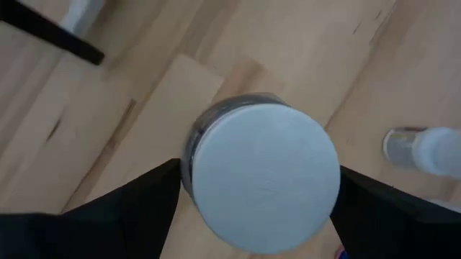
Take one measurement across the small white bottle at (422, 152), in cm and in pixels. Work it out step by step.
Actual size ≈ 3.2 cm
Opposite edges: (422, 128), (422, 170)
Size in the image = 170 - 128 = 42 px
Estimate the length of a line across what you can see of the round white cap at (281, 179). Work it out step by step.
Actual size ≈ 4.8 cm
Opposite edges: (192, 179), (339, 179)
Size in the image = 339 - 192 = 147 px
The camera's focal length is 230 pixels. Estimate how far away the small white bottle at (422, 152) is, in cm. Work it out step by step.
Depth = focal length × actual size / size in the image = 230 × 3.2 / 42 = 17.5 cm
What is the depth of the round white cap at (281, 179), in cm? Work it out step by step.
Depth = focal length × actual size / size in the image = 230 × 4.8 / 147 = 7.5 cm
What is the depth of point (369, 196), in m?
0.074
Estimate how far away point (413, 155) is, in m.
0.175
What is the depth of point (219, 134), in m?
0.072
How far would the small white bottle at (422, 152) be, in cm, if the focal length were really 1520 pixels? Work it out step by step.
Depth = focal length × actual size / size in the image = 1520 × 3.2 / 42 = 115.8 cm
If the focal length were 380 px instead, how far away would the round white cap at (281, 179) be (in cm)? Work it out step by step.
Depth = focal length × actual size / size in the image = 380 × 4.8 / 147 = 12.4 cm
